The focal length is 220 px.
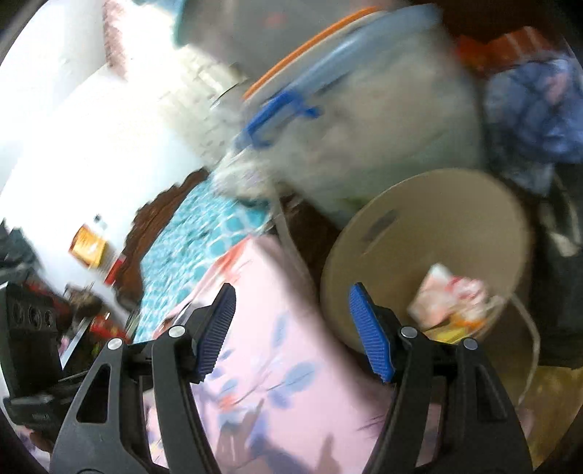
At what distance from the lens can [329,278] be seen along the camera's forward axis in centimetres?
24.7

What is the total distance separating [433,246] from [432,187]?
0.323 ft

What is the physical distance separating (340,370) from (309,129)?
309 millimetres

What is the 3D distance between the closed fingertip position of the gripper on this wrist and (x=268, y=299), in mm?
170

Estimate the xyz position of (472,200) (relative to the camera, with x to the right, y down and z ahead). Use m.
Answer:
(0.205, -0.039, 0.193)

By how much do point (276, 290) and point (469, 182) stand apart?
0.272 m

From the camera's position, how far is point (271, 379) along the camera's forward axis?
0.612 feet

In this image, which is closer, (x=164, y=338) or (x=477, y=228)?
(x=164, y=338)

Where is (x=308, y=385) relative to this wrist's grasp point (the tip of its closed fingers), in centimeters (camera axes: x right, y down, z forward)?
(1.2, 8.7, 2.4)

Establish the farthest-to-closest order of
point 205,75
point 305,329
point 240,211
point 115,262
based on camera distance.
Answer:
point 115,262 > point 205,75 > point 240,211 > point 305,329

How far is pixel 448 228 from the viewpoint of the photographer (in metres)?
0.254

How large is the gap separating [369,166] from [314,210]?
1.017 feet

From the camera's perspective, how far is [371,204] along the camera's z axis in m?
0.279

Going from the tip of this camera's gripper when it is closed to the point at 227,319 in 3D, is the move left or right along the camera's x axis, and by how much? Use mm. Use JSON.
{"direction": "left", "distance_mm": 32}

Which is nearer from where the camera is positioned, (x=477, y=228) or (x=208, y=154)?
(x=477, y=228)

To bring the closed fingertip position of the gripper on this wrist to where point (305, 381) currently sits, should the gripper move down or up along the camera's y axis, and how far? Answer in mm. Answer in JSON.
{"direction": "down", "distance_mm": 85}

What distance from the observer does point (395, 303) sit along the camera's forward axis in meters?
0.304

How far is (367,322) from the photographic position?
0.086m

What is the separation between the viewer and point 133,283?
75.18 inches

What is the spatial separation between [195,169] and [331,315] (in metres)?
2.537

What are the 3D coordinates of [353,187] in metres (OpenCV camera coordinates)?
(0.108, -0.084, 0.380)

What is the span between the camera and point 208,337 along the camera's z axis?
0.076 m

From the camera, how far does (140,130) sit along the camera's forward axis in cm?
192.7

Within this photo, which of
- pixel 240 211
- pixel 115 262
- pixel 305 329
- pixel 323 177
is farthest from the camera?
pixel 115 262

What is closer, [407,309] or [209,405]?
[209,405]

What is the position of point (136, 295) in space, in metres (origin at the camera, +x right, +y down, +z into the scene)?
(-1.658, 0.641, 1.912)

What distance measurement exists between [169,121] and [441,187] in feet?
8.671
